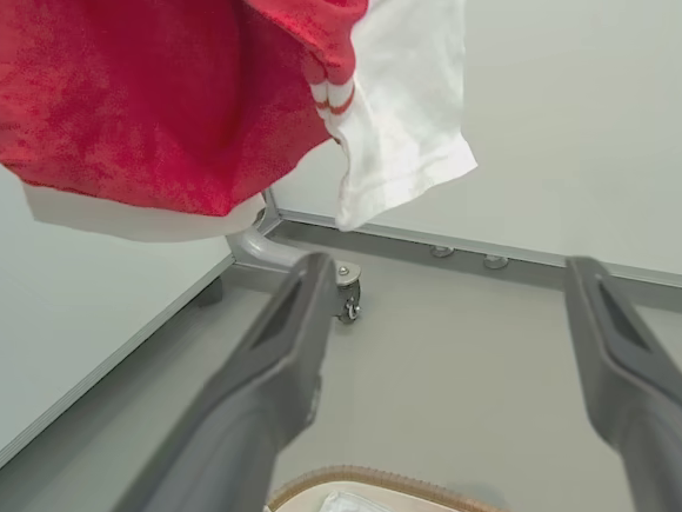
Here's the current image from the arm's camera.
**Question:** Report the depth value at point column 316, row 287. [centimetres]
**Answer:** 10.2 cm

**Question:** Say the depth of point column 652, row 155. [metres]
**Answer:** 0.614 m

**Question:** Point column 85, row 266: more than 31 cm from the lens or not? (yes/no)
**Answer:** yes

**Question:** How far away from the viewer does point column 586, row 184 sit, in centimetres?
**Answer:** 67.9 cm

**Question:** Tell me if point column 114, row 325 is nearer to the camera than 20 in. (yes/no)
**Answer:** no

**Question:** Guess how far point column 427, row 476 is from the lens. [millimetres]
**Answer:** 631 mm

